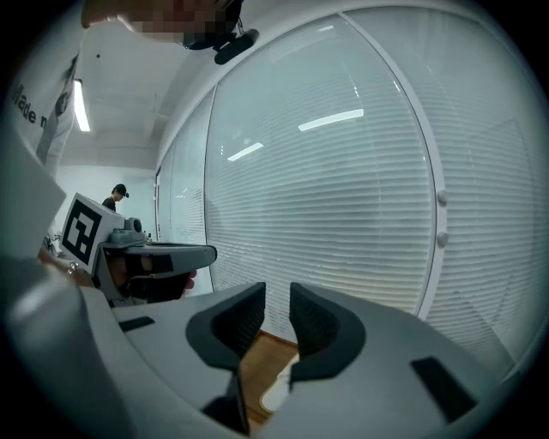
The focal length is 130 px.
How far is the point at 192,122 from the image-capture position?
989mm

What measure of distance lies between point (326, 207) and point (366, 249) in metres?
0.174

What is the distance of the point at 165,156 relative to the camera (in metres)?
1.671

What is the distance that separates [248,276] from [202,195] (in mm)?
625

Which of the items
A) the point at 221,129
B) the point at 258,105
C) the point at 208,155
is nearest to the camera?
the point at 258,105

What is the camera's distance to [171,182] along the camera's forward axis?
4.425 feet

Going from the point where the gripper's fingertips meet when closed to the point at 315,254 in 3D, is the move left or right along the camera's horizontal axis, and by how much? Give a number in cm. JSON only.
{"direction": "right", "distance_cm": 13.3}

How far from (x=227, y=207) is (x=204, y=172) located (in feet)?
1.230

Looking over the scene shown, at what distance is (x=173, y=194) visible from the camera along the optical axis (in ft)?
4.155

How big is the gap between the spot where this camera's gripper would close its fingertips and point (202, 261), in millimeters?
85

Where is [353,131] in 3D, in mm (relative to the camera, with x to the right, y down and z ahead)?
(230, -265, 312)

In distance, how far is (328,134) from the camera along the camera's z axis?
355 millimetres

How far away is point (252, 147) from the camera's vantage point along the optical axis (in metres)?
0.536

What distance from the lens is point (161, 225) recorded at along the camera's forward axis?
1836mm

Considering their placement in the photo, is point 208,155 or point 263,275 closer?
point 263,275

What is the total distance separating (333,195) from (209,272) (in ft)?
3.121

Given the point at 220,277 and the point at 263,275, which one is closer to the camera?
the point at 263,275

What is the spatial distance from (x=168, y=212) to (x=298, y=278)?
1.884 metres

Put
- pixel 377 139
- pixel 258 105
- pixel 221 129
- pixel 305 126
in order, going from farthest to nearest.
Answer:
pixel 221 129 > pixel 258 105 > pixel 305 126 > pixel 377 139

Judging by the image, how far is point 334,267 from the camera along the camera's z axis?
1.262 ft

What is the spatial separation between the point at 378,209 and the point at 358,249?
0.425 feet

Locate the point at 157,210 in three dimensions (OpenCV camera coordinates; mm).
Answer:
(-2514, -182, 2116)

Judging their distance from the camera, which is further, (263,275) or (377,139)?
(263,275)

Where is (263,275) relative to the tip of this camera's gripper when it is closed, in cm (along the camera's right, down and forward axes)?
(-5.6, 20.5, 45.3)

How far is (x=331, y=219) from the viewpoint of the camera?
37.8 centimetres

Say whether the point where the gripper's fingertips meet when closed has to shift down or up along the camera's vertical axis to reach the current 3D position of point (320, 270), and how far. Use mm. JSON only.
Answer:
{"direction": "down", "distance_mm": 122}

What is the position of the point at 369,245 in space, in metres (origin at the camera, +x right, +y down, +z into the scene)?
(0.262, 0.076, 0.321)
